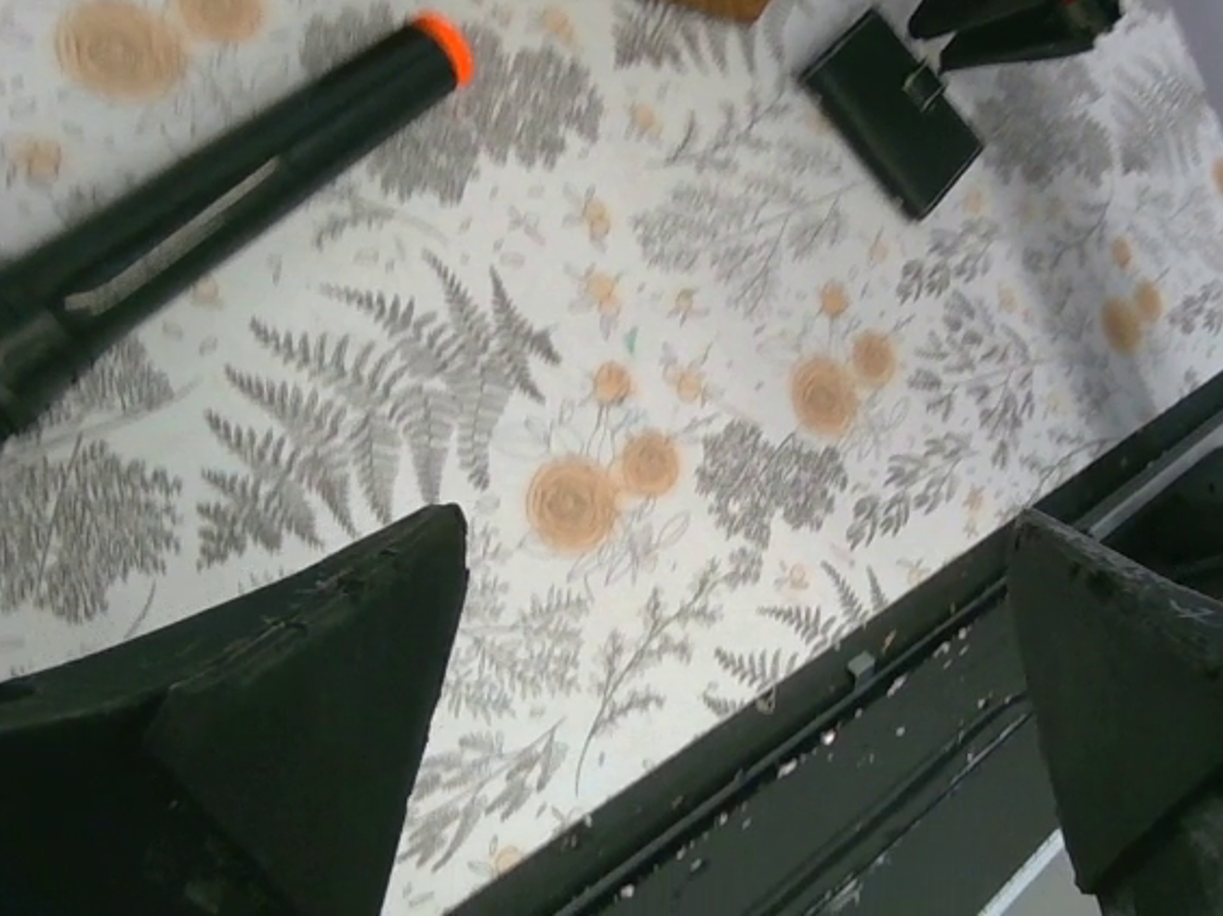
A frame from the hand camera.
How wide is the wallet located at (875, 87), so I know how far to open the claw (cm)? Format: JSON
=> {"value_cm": 10.2}
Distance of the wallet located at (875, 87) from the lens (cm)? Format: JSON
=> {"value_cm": 51.6}
